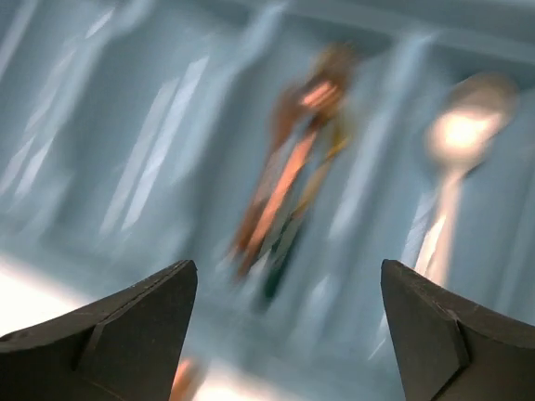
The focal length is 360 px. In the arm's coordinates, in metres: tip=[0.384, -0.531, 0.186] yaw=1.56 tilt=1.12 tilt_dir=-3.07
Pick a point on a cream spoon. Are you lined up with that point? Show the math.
Cream spoon: at (456, 134)
Where the gripper would land if lowered vertically: (317, 284)
Gap right in the picture ≈ 0.106 m
Gap up in the picture ≈ 0.111 m
Picture right, in the arm's axes = (cos(yaw), sin(yaw)) = (cos(1.56), sin(1.56)) = (0.011, 1.000)
Picture up, in the arm's axes = (-sin(yaw), cos(yaw)) = (-1.000, 0.011)
Move = gap right · picture right + gap up · picture up = 0.106 · (0.011, 1.000) + 0.111 · (-1.000, 0.011) = (-0.110, 0.107) m
Goal = tip + move = (0.384, -0.531) + (-0.110, 0.107) = (0.274, -0.424) m
Distance to move = √((-0.110)² + 0.107²) = 0.153 m
Lined up (within 0.02 m)? 0.153 ≥ 0.02, so no
